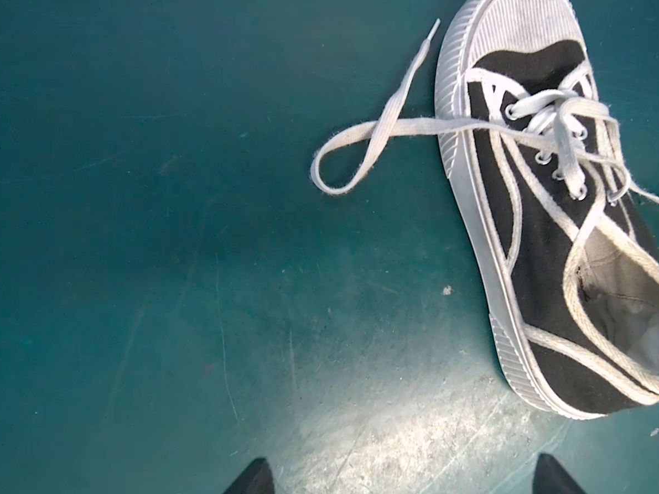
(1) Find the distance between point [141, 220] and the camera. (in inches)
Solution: Around 9 in.
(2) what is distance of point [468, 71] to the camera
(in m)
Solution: It's roughly 0.19 m from the lens.
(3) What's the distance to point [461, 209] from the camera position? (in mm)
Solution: Roughly 218 mm from the viewpoint.
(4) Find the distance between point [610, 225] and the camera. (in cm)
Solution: 16 cm, roughly.
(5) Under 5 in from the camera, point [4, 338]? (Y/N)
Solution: N
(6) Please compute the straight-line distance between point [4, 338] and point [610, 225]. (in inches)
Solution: Somewhere around 12 in.
